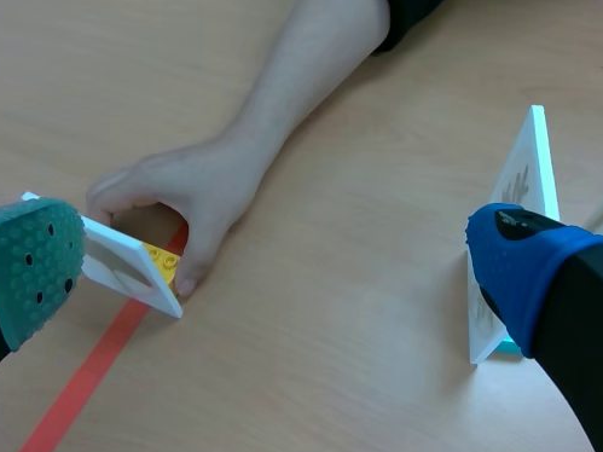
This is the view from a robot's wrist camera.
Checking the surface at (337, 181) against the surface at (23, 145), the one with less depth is the surface at (337, 181).
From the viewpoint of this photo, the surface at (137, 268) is 302 mm away.
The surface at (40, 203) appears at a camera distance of 101 mm.
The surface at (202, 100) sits 482 mm from the camera.
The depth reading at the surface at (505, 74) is 462 mm.
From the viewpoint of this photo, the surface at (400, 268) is 362 mm away.
